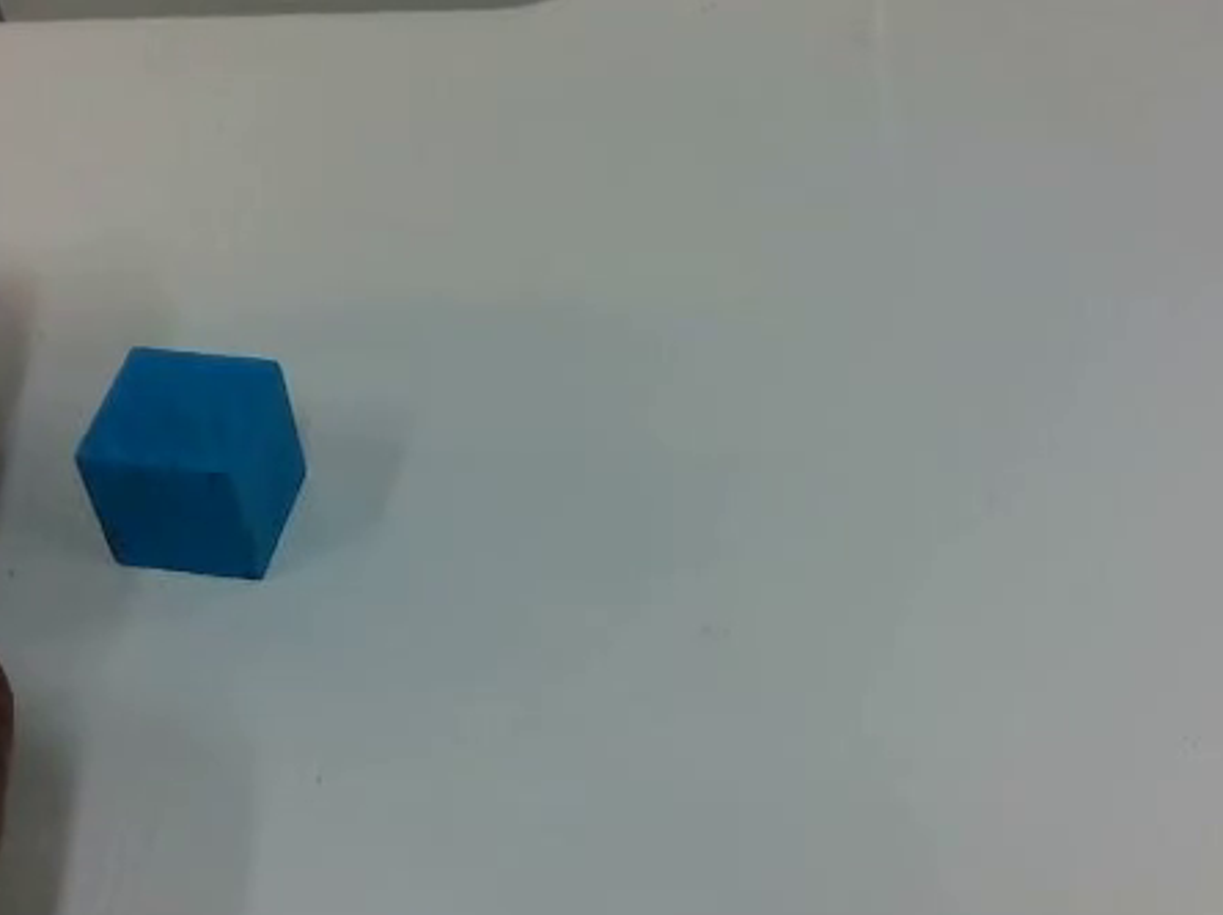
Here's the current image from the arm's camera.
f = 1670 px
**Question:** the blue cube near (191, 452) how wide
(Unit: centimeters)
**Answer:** Approx. 7.3 cm

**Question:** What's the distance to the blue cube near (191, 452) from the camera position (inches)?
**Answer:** Approx. 19.3 in

